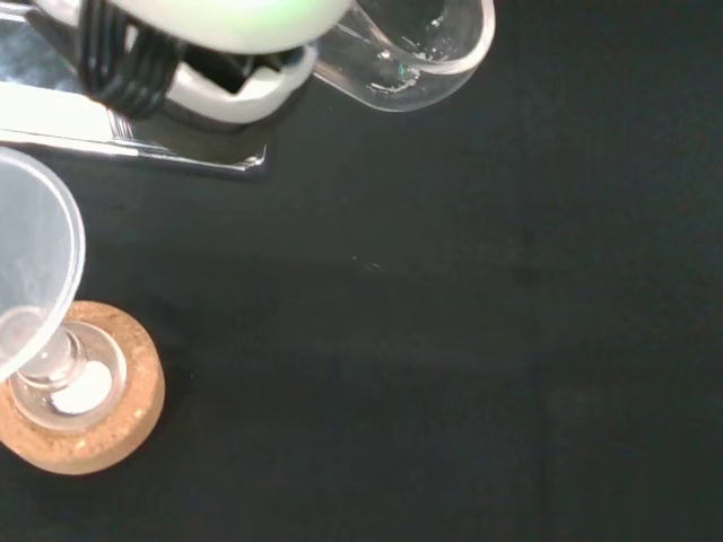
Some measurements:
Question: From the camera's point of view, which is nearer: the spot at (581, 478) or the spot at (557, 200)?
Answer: the spot at (581, 478)

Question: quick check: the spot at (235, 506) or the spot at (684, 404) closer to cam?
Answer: the spot at (235, 506)

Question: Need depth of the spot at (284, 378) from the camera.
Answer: about 37.8 cm

